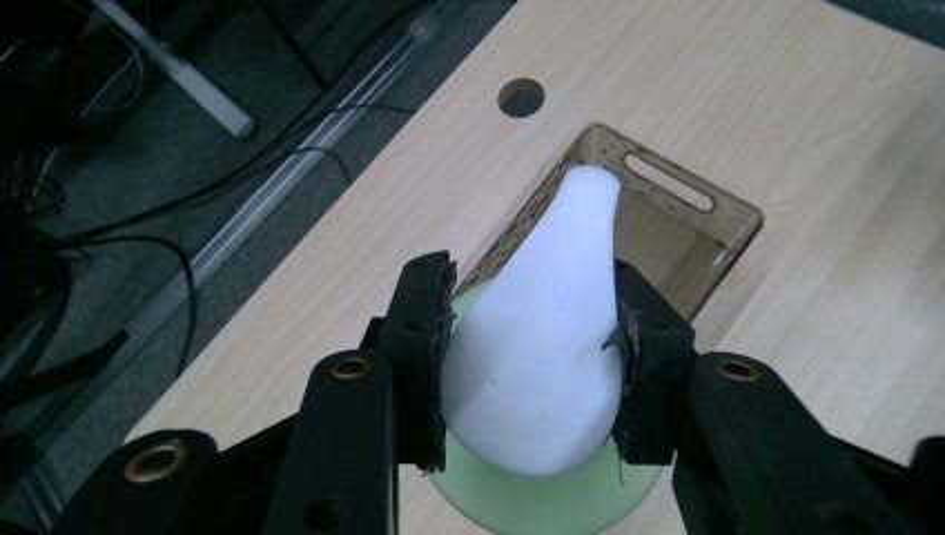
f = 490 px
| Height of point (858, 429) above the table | 0.0 cm. |
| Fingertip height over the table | 32.9 cm. |
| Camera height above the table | 43.9 cm. |
